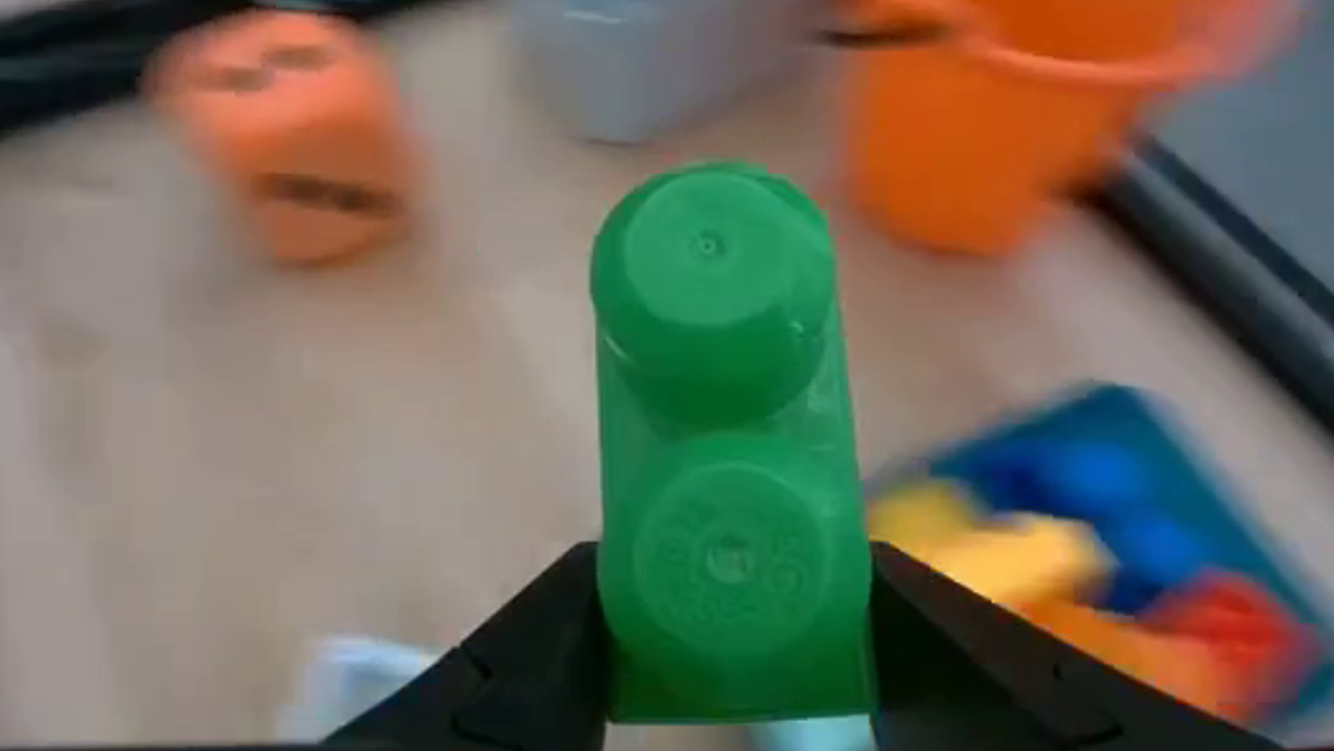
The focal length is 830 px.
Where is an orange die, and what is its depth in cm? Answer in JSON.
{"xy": [272, 83], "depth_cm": 34.4}
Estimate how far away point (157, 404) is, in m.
0.360
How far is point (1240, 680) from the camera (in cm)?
25.4
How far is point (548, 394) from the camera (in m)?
0.369
